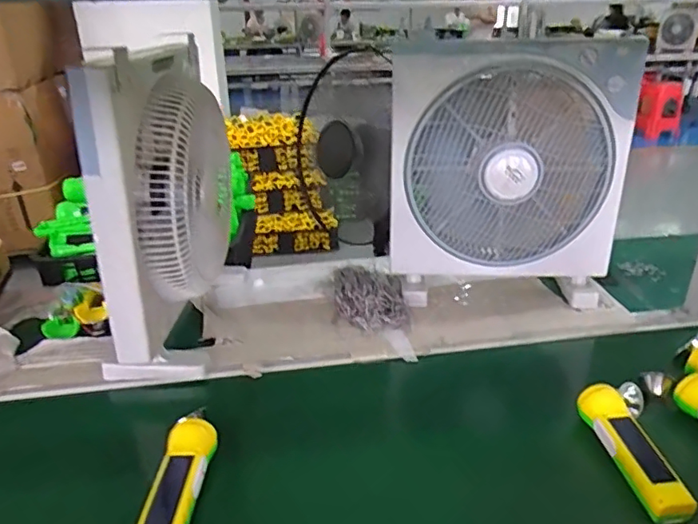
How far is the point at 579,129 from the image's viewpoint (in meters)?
0.844

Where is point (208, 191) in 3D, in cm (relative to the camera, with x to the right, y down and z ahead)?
(-20.8, -10.5, 82.4)

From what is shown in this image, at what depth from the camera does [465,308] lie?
93.4cm

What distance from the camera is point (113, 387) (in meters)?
0.770

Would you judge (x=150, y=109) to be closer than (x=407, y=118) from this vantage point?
Yes

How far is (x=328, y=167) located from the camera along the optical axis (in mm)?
1229

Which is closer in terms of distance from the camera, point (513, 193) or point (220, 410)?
point (220, 410)

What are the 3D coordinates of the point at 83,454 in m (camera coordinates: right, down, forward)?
(-0.334, 0.241, 0.697)

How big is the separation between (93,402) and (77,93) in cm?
40.9

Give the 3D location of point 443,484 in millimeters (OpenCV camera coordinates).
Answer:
(144, 339, 847)

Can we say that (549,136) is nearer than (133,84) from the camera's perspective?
No

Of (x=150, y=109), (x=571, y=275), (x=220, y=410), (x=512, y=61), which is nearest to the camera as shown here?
(x=150, y=109)

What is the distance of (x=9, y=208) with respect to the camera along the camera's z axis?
7.895 ft

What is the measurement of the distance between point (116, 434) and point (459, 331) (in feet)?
1.679

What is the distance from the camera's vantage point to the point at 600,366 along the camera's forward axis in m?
0.953

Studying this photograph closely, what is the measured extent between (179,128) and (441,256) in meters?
0.480

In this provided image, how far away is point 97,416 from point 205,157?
1.243ft

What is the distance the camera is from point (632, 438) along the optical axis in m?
0.664

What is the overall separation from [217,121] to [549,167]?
51.5 cm

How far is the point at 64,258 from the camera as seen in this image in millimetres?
1048

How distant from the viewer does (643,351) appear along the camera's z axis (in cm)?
92.3

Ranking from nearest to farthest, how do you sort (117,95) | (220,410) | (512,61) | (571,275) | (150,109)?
1. (117,95)
2. (150,109)
3. (220,410)
4. (512,61)
5. (571,275)

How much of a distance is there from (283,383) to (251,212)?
1.897 ft
